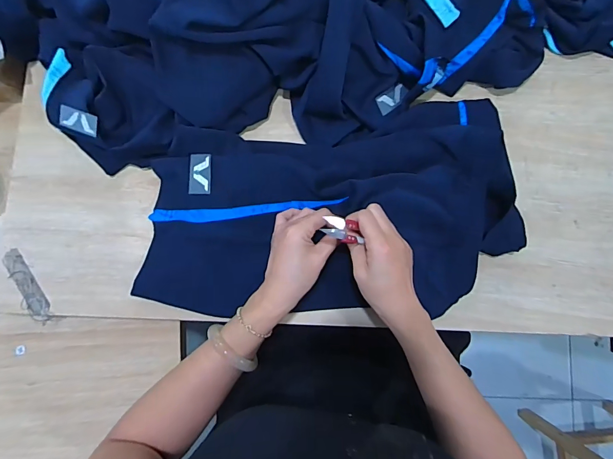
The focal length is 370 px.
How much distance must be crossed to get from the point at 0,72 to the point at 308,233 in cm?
50.4

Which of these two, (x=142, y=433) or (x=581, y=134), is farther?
(x=581, y=134)

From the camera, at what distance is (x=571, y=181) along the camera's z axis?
1.721ft

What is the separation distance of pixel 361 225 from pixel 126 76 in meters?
0.373

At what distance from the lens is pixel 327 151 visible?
1.703 ft

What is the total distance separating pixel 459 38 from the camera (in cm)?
49.3

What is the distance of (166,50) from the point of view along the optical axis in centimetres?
49.0

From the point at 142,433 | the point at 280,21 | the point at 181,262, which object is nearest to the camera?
the point at 142,433

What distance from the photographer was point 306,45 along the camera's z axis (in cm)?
46.6

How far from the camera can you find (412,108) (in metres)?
0.526

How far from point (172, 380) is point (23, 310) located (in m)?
0.263

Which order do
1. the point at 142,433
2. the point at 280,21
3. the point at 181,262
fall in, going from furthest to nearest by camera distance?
the point at 181,262 > the point at 280,21 > the point at 142,433

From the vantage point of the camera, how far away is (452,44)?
1.608 ft

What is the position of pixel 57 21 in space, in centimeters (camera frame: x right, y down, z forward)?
(-31.4, -26.5, 49.5)

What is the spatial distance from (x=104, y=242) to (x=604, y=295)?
28.25 inches

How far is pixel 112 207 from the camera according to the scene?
544 millimetres

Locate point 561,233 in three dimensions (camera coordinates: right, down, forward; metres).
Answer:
(0.380, 0.006, 0.519)

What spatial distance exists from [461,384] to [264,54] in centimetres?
46.9

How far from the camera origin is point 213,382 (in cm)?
40.5

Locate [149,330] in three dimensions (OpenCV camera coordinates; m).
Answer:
(-0.224, 0.146, 0.552)

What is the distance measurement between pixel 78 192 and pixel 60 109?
0.377ft

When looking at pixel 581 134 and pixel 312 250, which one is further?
pixel 581 134

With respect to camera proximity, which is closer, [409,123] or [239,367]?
[239,367]
